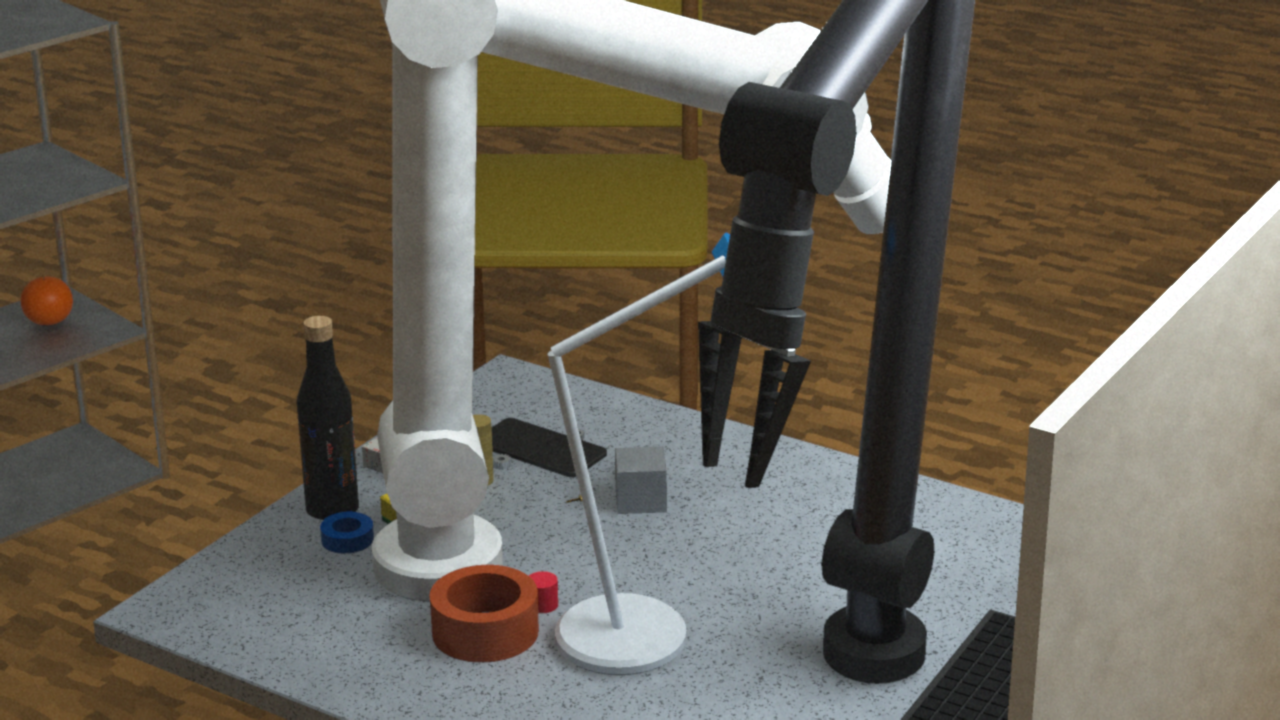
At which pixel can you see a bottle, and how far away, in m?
[325,428], 2.570 m

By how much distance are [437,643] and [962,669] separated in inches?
20.79

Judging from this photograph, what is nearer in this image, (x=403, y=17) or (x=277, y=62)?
(x=403, y=17)

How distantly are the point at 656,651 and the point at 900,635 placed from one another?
0.24 metres

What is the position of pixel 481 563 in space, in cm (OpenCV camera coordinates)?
(-16.7, 21.4, 247.4)

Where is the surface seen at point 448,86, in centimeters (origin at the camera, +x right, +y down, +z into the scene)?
(-18.3, -26.1, 224.8)

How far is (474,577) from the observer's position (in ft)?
7.97

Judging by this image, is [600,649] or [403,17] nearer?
[403,17]

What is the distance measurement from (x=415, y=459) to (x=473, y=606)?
0.558 feet

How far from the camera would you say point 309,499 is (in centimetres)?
262.1

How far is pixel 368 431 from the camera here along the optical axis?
413.6 cm

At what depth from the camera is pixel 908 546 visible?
227.2 centimetres

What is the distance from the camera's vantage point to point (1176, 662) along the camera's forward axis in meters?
2.13

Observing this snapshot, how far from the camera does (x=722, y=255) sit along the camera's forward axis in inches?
88.23

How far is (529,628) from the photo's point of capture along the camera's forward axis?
7.814 ft

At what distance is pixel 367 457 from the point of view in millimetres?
2719

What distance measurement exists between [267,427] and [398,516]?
67.61 inches
